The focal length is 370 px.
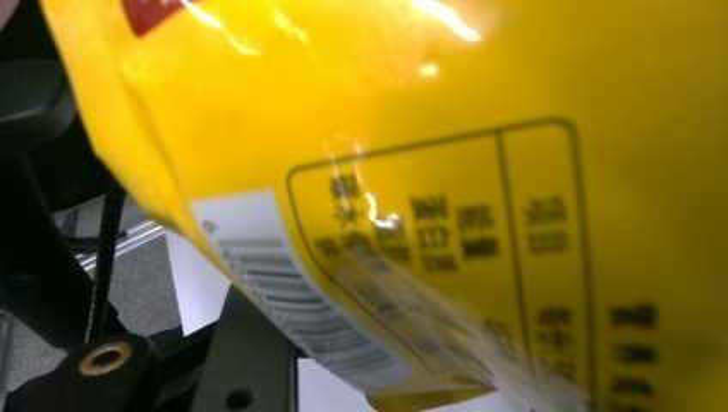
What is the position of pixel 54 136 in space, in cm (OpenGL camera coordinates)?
(-17.2, 3.9, -20.6)

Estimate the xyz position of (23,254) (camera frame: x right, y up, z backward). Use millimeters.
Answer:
(-235, -34, -256)

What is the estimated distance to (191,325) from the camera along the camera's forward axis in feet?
0.64

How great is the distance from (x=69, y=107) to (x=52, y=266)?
0.13 meters

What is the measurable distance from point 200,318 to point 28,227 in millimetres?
155

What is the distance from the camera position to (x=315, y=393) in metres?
0.16

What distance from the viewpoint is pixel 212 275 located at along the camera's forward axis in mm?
214

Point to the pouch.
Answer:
[447, 187]

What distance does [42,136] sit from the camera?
0.667 feet

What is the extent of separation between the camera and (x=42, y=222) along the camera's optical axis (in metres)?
0.26

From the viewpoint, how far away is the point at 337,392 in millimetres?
161

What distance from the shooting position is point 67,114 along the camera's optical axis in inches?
8.23

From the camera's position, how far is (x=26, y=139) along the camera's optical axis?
20.1cm
